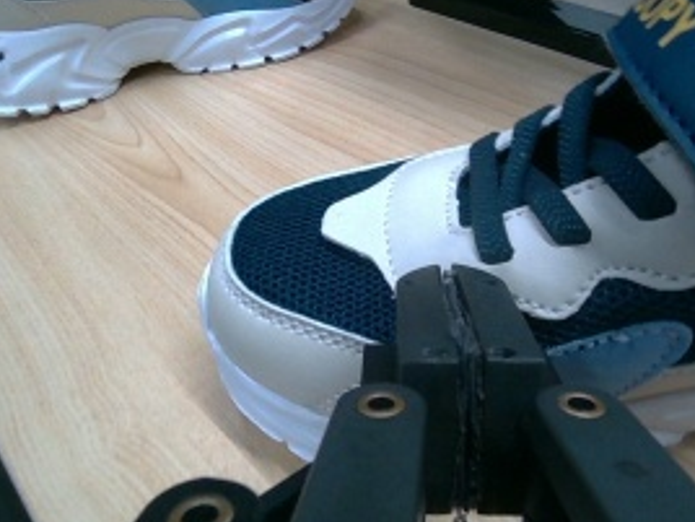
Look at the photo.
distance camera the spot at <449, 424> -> 0.076 meters
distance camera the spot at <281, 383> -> 0.118 meters
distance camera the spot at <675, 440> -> 0.125 meters
